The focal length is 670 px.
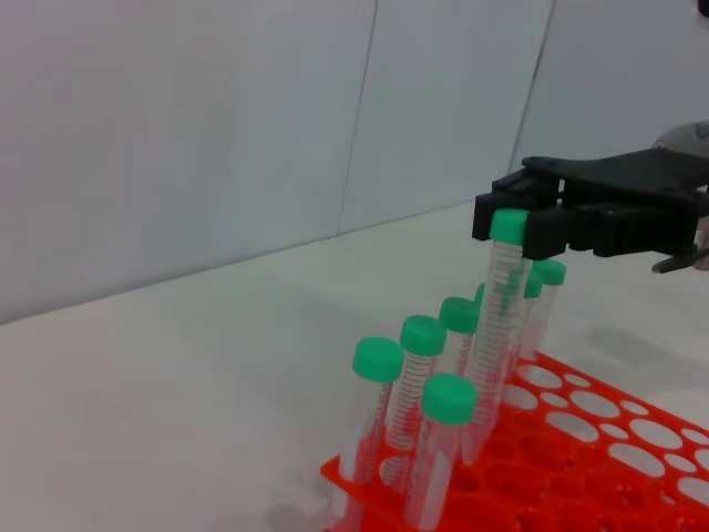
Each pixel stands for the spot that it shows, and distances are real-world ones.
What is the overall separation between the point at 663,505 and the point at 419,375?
136 mm

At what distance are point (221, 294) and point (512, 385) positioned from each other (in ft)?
0.864

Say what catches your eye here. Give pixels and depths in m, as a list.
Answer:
- rack (586, 443): 0.365 m
- tube (493, 323): 0.318 m

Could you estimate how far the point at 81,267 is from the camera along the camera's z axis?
20.28 inches

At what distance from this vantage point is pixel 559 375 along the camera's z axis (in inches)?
16.90

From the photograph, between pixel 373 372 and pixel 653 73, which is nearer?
pixel 373 372

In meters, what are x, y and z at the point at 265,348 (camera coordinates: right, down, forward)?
(-0.061, 0.059, 0.502)

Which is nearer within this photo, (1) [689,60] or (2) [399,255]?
(2) [399,255]

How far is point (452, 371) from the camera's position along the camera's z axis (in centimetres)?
35.5

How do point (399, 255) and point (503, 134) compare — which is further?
point (503, 134)

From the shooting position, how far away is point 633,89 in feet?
2.865

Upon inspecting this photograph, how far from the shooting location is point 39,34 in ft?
1.393

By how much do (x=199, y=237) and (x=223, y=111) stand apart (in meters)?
0.112

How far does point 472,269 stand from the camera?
72.3 centimetres

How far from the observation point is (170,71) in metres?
0.503

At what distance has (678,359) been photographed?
0.608 meters

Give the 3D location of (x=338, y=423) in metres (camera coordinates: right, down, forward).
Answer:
(-0.005, 0.100, 0.433)

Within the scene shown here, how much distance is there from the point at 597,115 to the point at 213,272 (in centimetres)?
58.2
